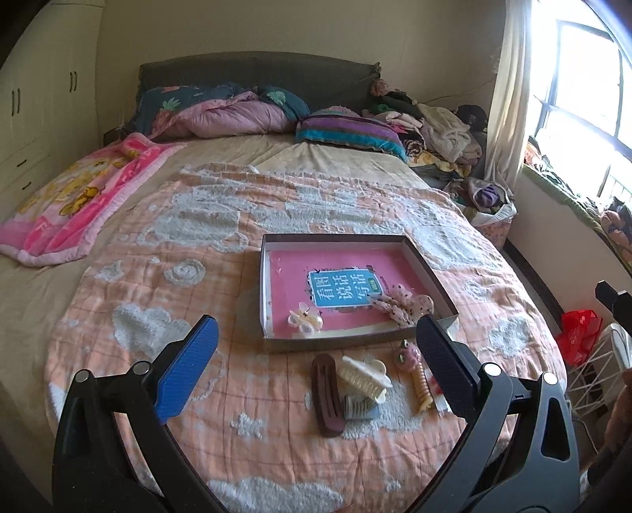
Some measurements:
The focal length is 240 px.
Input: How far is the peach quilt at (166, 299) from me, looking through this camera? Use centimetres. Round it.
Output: 33
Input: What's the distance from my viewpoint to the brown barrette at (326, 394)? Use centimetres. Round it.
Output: 26
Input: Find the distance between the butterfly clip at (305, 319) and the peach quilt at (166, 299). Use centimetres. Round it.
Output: 23
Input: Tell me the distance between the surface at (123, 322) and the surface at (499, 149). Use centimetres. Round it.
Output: 223
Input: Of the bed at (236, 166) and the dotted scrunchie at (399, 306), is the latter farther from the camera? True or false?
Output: false
